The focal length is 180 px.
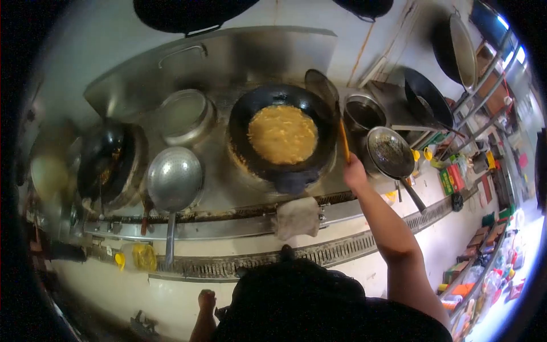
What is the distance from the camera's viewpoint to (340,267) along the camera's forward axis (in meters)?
1.25

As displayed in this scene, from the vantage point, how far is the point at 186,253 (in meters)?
1.18

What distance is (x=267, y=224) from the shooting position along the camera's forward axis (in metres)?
0.66

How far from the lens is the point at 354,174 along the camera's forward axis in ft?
1.51

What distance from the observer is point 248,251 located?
4.204 ft

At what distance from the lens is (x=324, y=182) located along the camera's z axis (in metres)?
0.78

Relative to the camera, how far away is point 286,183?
2.369 ft

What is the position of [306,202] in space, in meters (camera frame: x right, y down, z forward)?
(0.089, 0.119, 0.628)

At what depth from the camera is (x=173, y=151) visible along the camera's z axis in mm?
708

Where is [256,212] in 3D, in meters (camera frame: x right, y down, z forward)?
(-0.103, 0.172, 0.683)

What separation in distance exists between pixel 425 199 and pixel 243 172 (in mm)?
2121

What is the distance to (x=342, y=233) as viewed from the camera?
140.4 cm

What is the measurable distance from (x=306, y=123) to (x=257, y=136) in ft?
0.77

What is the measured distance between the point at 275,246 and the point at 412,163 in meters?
1.16

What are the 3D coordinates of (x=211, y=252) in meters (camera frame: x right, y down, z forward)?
(-0.575, 0.668, 1.228)

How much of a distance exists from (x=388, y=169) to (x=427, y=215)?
5.191 feet
